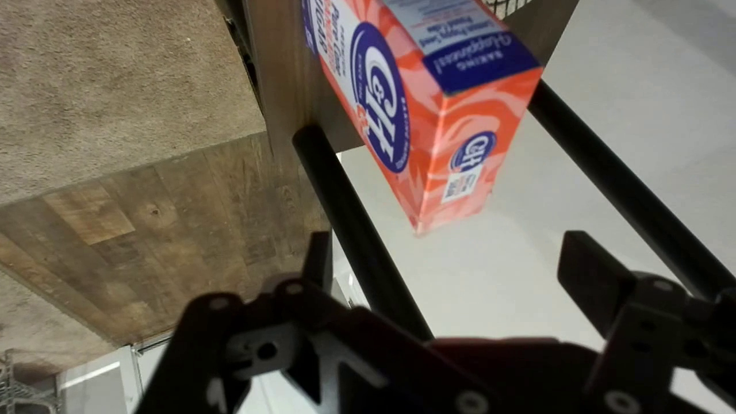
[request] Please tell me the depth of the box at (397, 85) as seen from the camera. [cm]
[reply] ~16.9 cm
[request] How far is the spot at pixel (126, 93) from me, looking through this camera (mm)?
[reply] ~1061 mm
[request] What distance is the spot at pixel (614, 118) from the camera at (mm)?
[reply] ~475 mm
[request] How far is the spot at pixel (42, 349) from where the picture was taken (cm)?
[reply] ~180.6 cm
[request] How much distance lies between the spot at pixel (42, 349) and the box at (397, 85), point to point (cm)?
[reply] ~226.0 cm
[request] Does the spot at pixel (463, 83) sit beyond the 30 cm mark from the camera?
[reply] no
